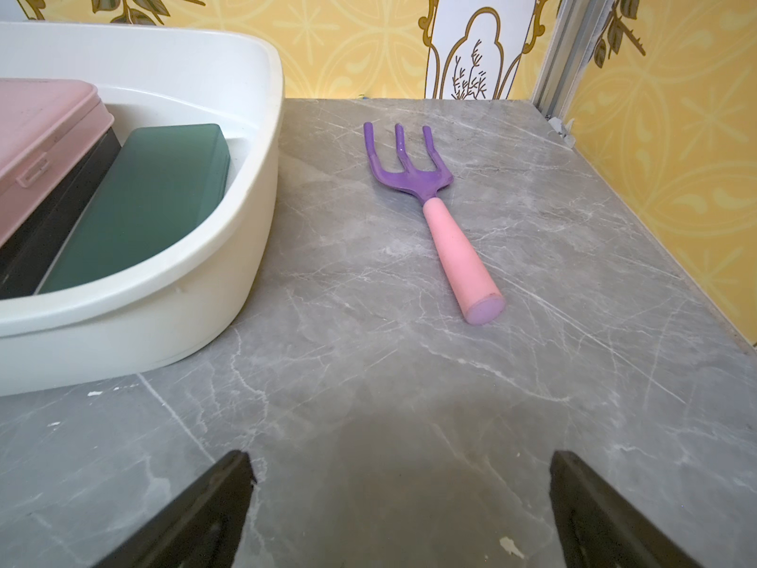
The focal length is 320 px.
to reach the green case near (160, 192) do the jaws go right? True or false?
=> False.
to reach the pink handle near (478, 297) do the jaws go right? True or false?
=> True.
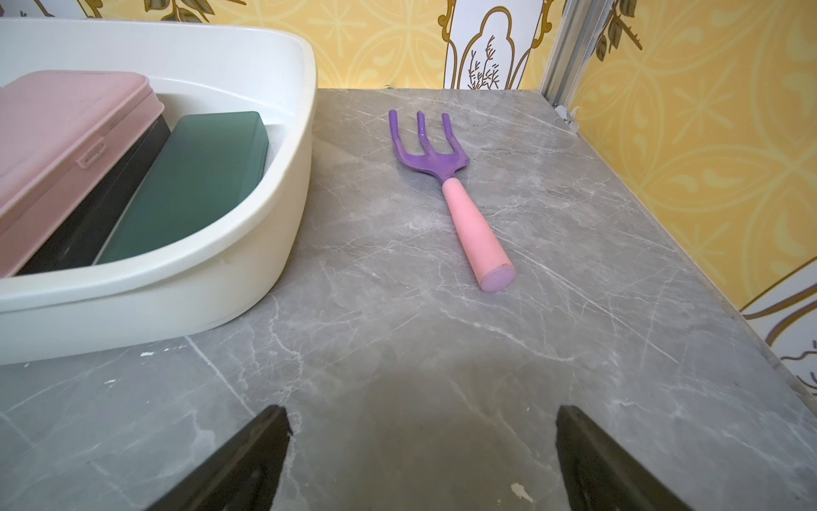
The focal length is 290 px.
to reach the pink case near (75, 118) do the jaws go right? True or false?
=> False.
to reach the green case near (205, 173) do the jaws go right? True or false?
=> False.
